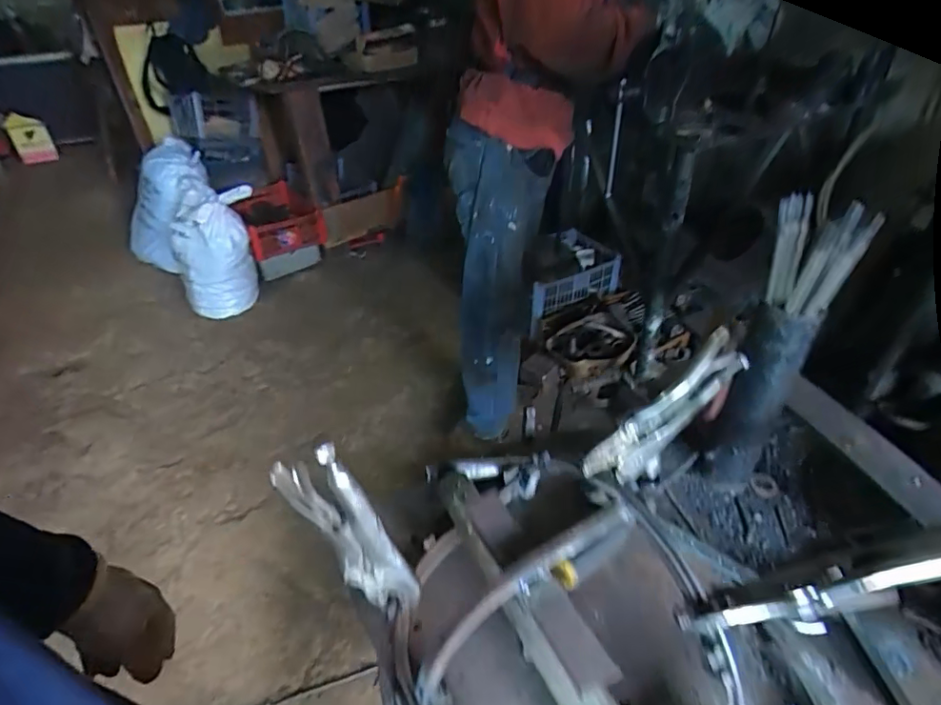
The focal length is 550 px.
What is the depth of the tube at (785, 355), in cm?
49.8
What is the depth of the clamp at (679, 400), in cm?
43.0
